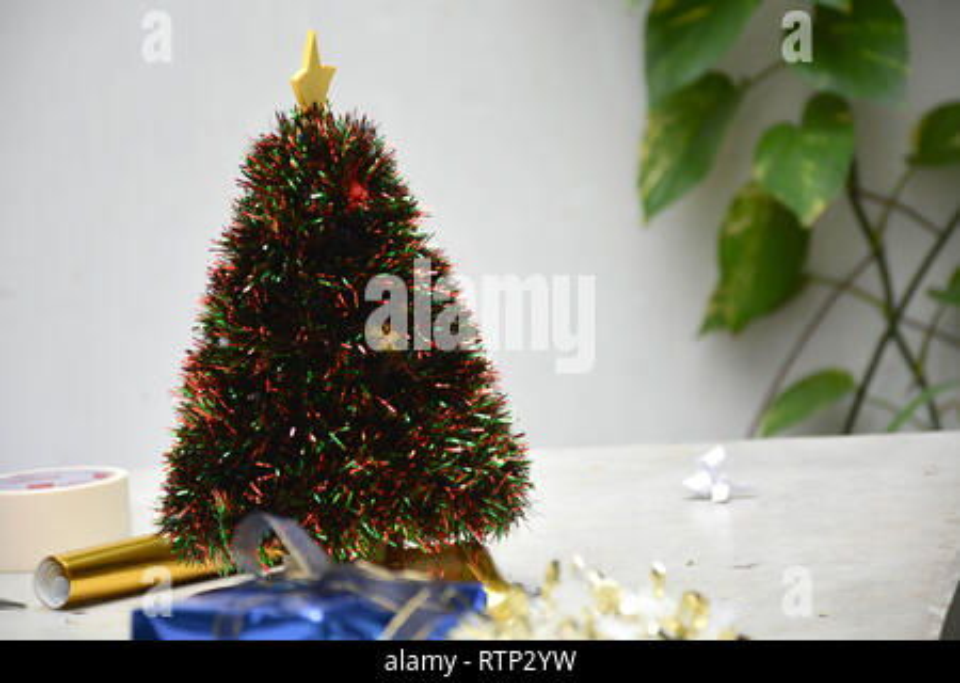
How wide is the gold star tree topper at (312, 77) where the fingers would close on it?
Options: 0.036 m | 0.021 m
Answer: 0.021 m
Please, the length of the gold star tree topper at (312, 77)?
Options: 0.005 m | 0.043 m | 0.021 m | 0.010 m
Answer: 0.043 m
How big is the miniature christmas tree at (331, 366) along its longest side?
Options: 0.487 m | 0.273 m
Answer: 0.273 m
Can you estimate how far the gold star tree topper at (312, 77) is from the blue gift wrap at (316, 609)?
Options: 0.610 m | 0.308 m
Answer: 0.308 m
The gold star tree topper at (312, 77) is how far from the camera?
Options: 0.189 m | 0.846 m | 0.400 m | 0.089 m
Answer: 0.846 m
